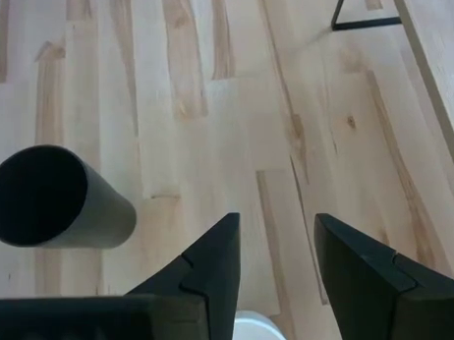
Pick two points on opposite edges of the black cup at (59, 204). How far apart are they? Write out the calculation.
Actual span ≈ 7.5 cm
Endpoints: (59, 146), (59, 247)
Span in pixels = 247 - 146 = 101 px
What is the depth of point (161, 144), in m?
0.386
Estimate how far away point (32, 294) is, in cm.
33.3
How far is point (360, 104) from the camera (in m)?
0.404
